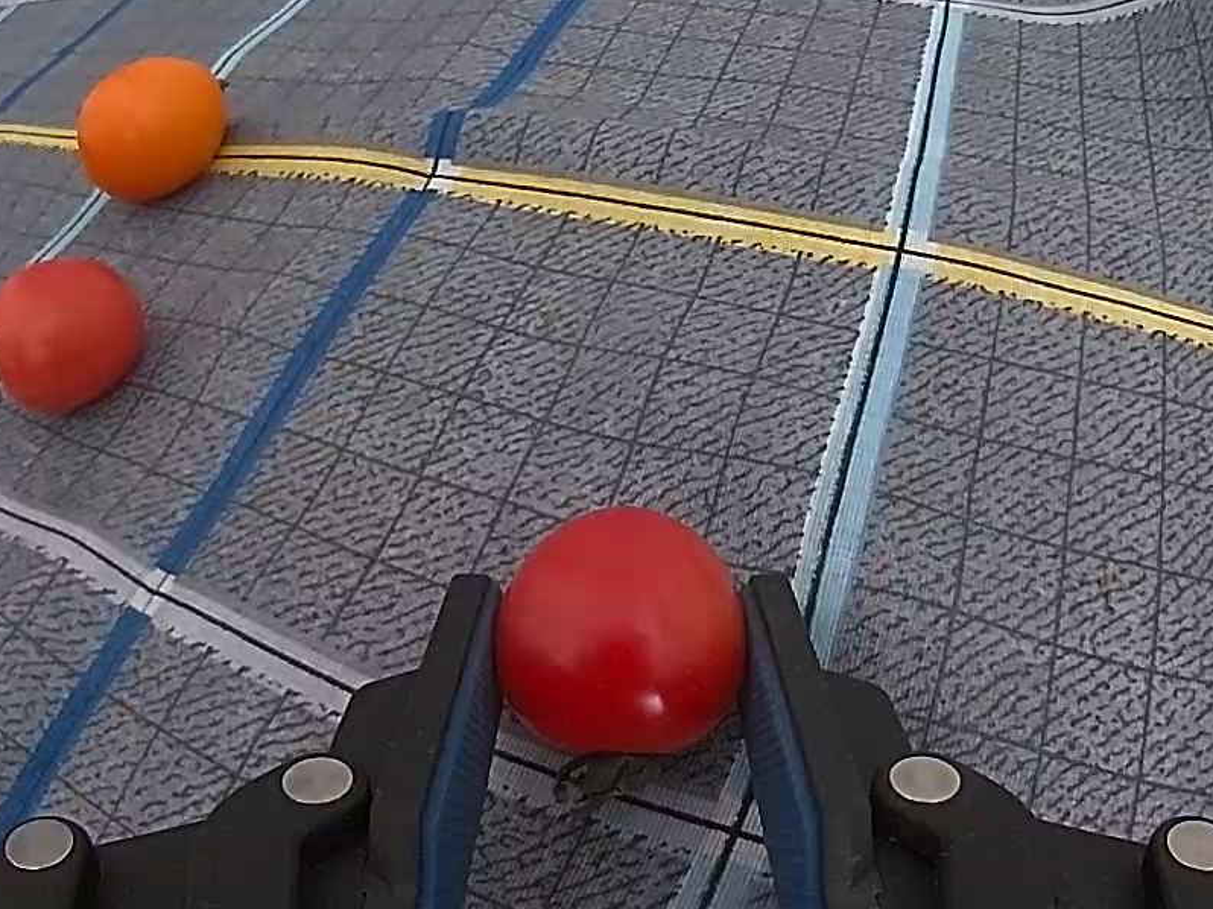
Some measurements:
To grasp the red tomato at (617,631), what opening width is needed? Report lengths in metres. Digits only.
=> 0.030
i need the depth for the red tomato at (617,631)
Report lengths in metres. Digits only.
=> 0.103
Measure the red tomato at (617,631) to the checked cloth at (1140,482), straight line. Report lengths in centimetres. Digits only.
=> 8.9
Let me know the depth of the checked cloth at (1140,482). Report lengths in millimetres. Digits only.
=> 132
